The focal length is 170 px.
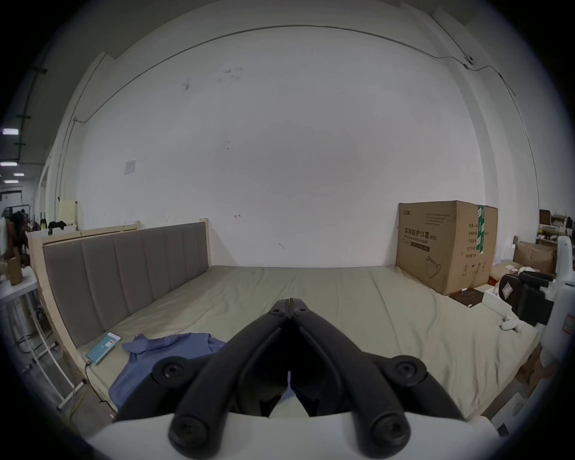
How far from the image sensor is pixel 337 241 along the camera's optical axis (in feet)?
3.95

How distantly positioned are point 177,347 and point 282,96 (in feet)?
5.43

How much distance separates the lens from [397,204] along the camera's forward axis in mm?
1143

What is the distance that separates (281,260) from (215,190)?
0.73m

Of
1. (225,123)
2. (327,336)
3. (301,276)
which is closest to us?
(327,336)

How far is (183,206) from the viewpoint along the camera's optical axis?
124.7 centimetres

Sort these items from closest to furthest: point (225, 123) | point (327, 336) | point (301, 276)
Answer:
point (327, 336) < point (301, 276) < point (225, 123)

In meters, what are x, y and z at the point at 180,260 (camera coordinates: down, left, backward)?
(0.172, 0.632, -0.865)

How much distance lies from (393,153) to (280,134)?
2.956 feet

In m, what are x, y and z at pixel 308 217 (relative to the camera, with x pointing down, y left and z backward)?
(-0.097, -0.146, -1.199)

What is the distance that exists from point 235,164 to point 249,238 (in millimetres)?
572

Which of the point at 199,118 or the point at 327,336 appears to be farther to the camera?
the point at 199,118

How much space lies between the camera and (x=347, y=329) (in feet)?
1.66

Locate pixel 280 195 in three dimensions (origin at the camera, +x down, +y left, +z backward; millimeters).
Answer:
(-255, 50, -1194)

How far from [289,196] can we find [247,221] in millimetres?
355

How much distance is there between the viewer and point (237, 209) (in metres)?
1.22

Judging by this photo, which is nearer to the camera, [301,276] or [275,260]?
[301,276]

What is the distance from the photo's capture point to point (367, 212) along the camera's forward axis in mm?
1168

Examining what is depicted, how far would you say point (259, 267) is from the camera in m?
1.23

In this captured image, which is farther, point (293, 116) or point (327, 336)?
point (293, 116)

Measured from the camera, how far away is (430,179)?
1086 mm

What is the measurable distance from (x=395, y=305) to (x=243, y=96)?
5.829ft

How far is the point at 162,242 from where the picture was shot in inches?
28.52
